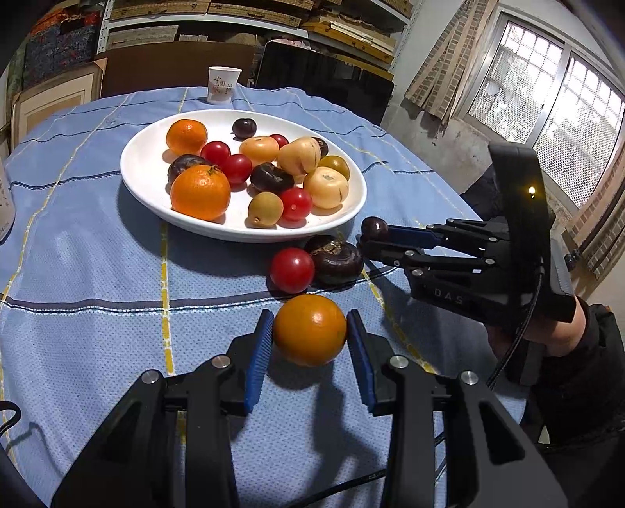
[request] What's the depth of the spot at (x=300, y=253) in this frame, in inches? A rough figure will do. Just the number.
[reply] 6
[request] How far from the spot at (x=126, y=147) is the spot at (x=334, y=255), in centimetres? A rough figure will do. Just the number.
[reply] 22
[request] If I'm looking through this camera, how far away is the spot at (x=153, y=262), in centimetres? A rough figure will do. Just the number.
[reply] 14
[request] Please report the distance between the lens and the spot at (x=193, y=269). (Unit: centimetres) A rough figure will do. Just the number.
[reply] 15
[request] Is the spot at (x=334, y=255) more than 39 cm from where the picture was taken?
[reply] No.
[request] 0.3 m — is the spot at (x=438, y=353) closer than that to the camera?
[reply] Yes.
